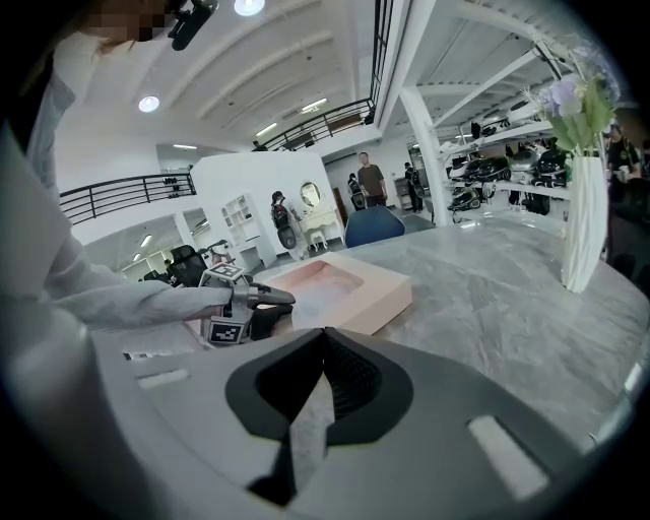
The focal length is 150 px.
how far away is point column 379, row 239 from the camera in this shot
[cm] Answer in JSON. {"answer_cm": 106.4}
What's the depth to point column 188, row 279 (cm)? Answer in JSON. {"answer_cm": 135.2}
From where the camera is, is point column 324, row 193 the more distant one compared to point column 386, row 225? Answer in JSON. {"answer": true}
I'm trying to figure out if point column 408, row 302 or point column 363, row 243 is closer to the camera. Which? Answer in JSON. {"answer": "point column 408, row 302"}
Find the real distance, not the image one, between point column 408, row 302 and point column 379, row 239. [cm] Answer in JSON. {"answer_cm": 87.2}
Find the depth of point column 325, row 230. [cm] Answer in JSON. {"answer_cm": 332.9}
